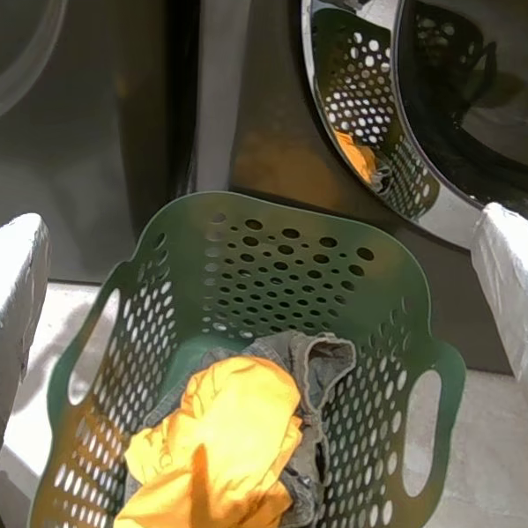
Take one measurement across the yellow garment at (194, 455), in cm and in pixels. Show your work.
Physical size ≈ 17.5 cm
Endpoints: (130, 446), (282, 468)
Size in pixels = √((282 - 130)² + (468 - 446)²) = 154 px
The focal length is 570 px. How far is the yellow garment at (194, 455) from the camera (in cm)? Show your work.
Depth = focal length · physical size / size in pixels = 570 · 17.5 / 154 = 64.8 cm
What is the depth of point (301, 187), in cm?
58.7
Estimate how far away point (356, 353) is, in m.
0.711
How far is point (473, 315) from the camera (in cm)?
73.3
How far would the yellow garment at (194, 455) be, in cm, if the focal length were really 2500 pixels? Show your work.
Depth = focal length · physical size / size in pixels = 2500 · 17.5 / 154 = 284.1 cm
